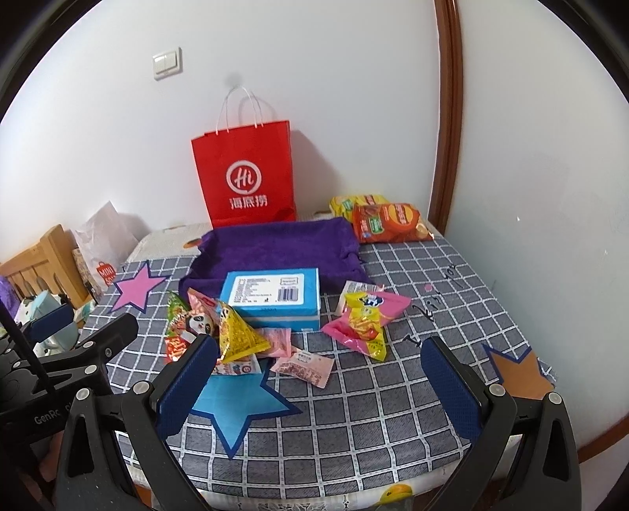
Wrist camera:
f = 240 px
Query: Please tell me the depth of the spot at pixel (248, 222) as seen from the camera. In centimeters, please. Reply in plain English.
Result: The spot at pixel (248, 222) is at a depth of 59.7 centimetres.
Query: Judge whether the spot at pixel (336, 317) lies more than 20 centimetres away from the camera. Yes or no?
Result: Yes.
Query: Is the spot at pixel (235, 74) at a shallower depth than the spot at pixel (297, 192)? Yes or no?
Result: Yes.
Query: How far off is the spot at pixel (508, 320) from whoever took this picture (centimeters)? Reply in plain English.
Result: The spot at pixel (508, 320) has a depth from the camera of 34.6 centimetres.
